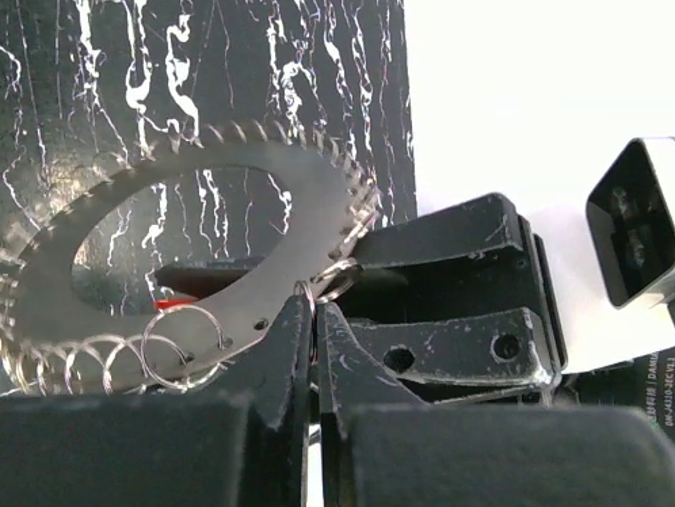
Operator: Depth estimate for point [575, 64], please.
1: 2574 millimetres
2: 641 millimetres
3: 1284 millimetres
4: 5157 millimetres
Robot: 2
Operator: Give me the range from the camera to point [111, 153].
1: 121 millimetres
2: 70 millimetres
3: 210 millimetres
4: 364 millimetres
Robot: 4
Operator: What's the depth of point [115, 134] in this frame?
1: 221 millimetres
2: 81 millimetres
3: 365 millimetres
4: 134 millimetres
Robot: 3
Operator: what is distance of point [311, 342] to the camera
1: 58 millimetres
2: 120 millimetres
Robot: 2
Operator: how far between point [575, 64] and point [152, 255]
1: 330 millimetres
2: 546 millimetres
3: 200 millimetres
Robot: 2
